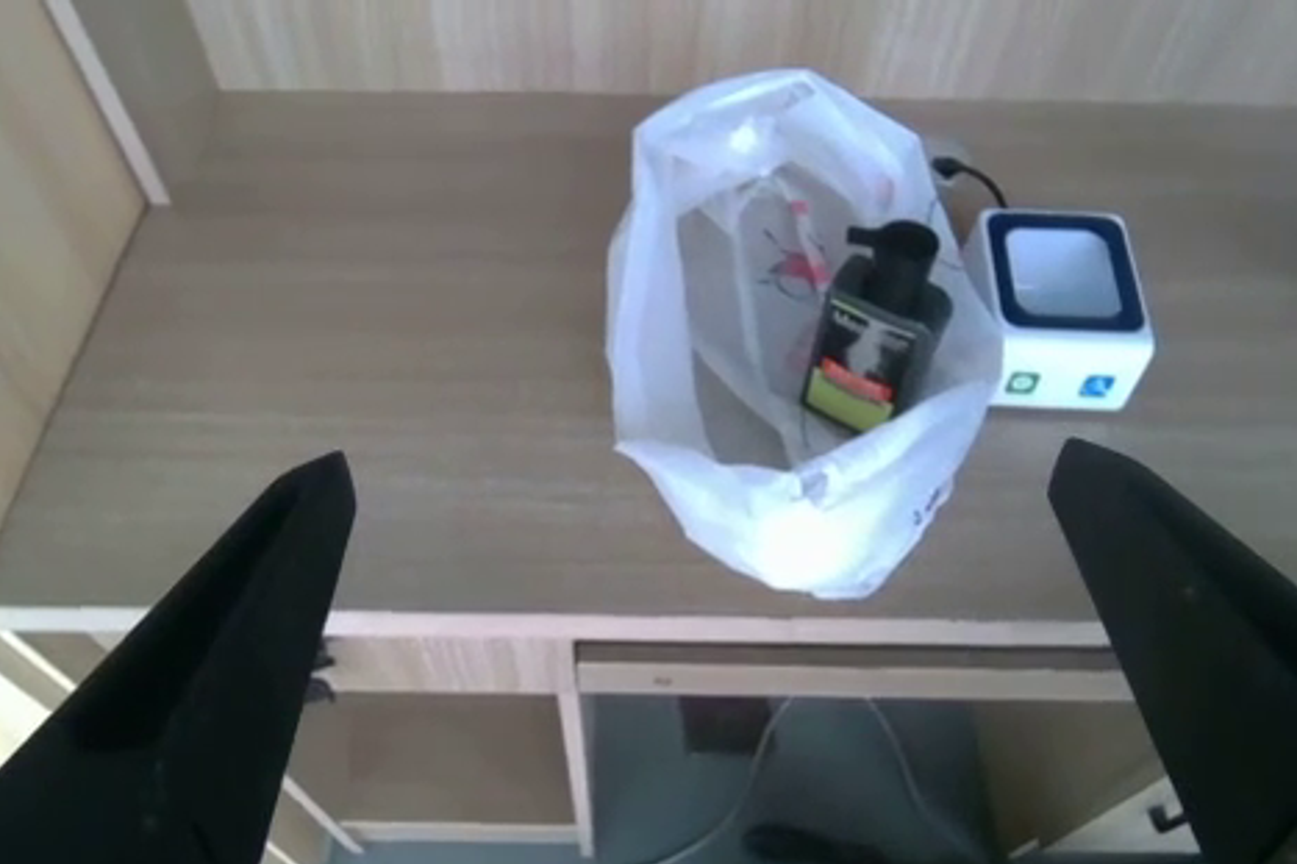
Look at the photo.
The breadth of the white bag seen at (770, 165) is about 21 centimetres.
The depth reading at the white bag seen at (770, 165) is 59 centimetres.
